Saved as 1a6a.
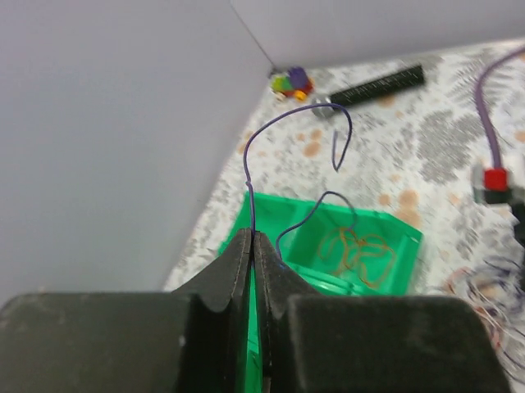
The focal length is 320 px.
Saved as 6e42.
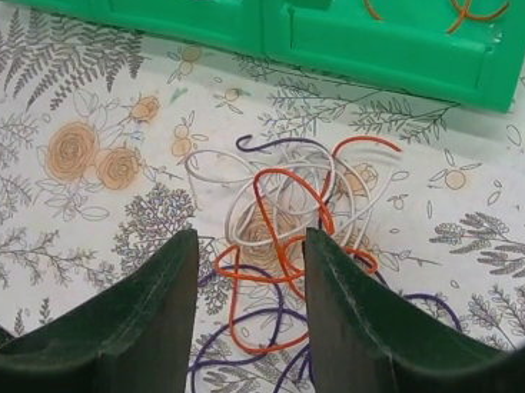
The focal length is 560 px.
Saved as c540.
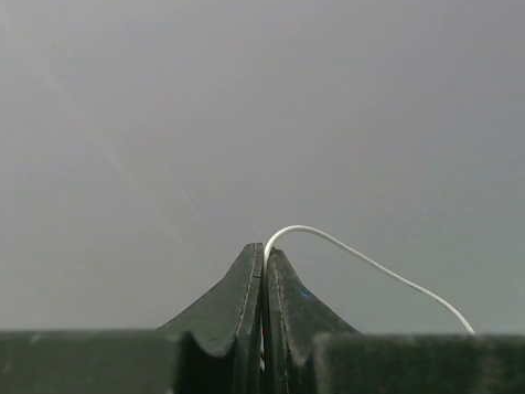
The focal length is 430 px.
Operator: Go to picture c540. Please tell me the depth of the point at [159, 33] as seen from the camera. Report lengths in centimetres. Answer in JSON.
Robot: {"estimate_cm": 40.2}
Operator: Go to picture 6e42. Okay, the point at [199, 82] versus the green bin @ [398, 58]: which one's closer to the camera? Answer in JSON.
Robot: {"estimate": "green bin @ [398, 58]"}
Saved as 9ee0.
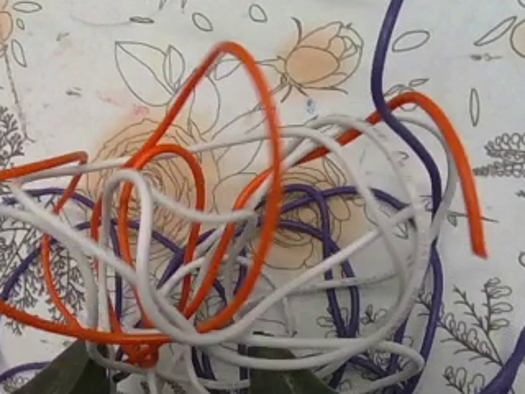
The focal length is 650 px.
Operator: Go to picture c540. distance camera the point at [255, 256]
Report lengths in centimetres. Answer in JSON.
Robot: {"estimate_cm": 12.8}
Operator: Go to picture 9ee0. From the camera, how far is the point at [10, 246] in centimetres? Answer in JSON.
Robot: {"estimate_cm": 18.4}
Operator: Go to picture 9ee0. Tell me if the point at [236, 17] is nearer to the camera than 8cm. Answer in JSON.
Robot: {"estimate": false}
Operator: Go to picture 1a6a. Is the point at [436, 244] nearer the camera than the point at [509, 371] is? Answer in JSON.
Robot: {"estimate": false}
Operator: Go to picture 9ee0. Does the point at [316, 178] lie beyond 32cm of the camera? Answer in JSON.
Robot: {"estimate": false}
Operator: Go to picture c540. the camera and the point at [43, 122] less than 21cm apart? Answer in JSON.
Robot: {"estimate": false}
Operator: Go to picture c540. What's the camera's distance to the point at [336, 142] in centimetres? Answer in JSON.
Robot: {"estimate_cm": 41.8}
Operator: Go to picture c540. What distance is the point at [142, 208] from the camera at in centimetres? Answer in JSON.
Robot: {"estimate_cm": 45.8}
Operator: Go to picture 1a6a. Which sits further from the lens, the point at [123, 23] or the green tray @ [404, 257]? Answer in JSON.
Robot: {"estimate": "point at [123, 23]"}
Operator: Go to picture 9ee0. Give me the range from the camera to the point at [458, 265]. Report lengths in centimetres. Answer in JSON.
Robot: {"estimate_cm": 14.7}
